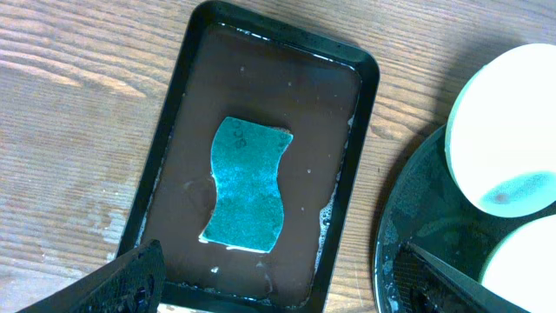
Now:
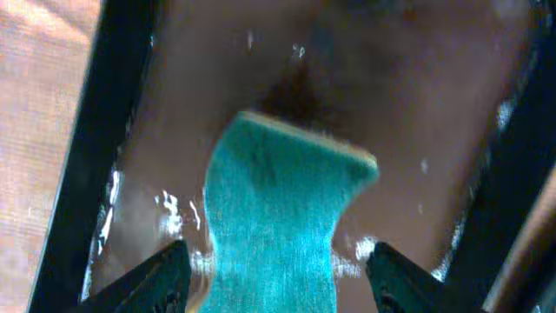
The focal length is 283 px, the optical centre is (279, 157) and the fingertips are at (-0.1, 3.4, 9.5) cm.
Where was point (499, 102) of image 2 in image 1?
[348, 119]
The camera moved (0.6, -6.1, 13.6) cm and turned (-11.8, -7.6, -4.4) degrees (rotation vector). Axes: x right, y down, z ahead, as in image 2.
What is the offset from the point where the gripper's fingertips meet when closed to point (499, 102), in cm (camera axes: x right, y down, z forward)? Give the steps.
Match in image 1: (348, 119)
Lens distortion: small
Corrected for the turn = (348, 119) rotated by (11.8, 7.6, 4.4) degrees = (400, 61)
Shift in x = 400 - 499 = -99 px
Pixels from centre = 400 - 279 = 121 px
Depth = (focal length * move right - pixels from centre * move ahead) / shift = (283 * 0.6 - 121 * 13.6) / (-99) = (169.8 - 1645.6) / (-99) = -1475.8 / (-99) = 14.9 cm
Right of the camera = (x - centre x) * depth / focal length = (499 - 279) * 14.9 / 283 = 11.6 cm
Down from the camera = (y - centre y) * depth / focal length = (102 - 157) * 14.9 / 283 = -2.9 cm
Offset = (right, down, depth) - fingertips = (11.6, -2.9, 14.9) - (-0.1, 3.4, 9.5) = (11.7, -6.3, 5.4) cm
Between the fingers? no
